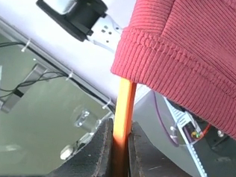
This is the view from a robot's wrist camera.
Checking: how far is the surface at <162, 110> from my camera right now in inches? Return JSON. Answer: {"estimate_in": 32.8}
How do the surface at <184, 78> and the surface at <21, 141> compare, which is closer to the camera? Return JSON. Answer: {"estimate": "surface at <184, 78>"}
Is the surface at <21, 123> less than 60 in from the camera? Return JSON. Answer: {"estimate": true}
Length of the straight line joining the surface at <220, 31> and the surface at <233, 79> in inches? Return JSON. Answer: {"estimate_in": 0.9}
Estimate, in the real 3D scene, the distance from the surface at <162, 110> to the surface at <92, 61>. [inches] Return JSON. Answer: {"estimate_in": 10.9}
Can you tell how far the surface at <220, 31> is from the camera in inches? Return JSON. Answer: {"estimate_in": 5.1}
